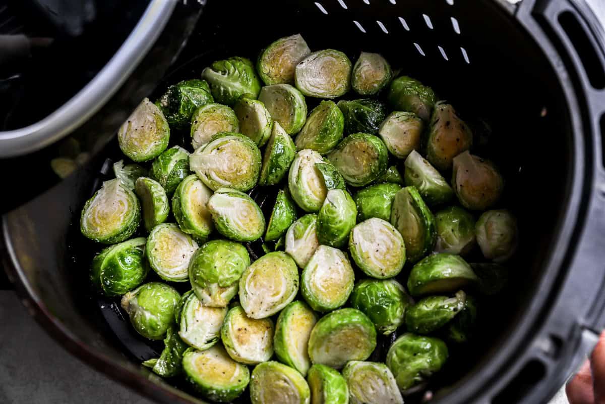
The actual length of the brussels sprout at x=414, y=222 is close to 3.6 cm.
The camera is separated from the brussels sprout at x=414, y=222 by 35.4 cm.
